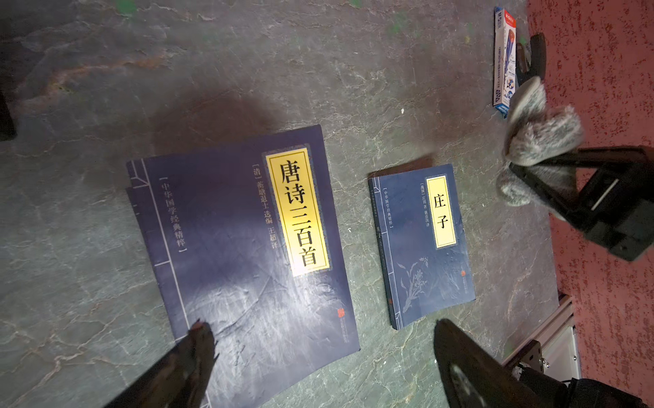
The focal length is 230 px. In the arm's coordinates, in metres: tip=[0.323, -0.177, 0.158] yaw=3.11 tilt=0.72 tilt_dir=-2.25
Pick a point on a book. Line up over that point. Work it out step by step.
Book: at (424, 243)
Where the gripper would land: (267, 282)
Offset right in the image ≈ 0.228 m
Offset up in the image ≈ 0.016 m
Image right, in the arm's axes = (cos(yaw), sin(yaw)) = (cos(3.11), sin(3.11)) = (-1.000, 0.032)
Image up, in the arm's axes = (-sin(yaw), cos(yaw)) = (-0.032, -1.000)
Move = offset right × image right + offset up × image up = 0.228 × (-1.000, 0.032) + 0.016 × (-0.032, -1.000) = (-0.229, -0.009) m
New position = tip + move = (0.323, -0.177) + (-0.229, -0.009) = (0.094, -0.186) m
Length of the move = √((-0.229)² + (-0.009)²) = 0.229 m
Lined up already (within 0.02 m)? 0.229 ≥ 0.02, so no
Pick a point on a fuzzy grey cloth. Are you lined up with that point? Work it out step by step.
Fuzzy grey cloth: at (537, 138)
Where the gripper would land: (267, 282)
Offset right in the image ≈ 0.223 m
Offset up in the image ≈ 0.115 m
Image right, in the arm's axes = (cos(yaw), sin(yaw)) = (cos(3.11), sin(3.11)) = (-1.000, 0.032)
Image up, in the arm's axes = (-sin(yaw), cos(yaw)) = (-0.032, -1.000)
Move = offset right × image right + offset up × image up = 0.223 × (-1.000, 0.032) + 0.115 × (-0.032, -1.000) = (-0.227, -0.108) m
New position = tip + move = (0.323, -0.177) + (-0.227, -0.108) = (0.096, -0.285) m
Length of the move = √((-0.227)² + (-0.108)²) = 0.251 m
Lined up (within 0.02 m)? 0.251 ≥ 0.02, so no
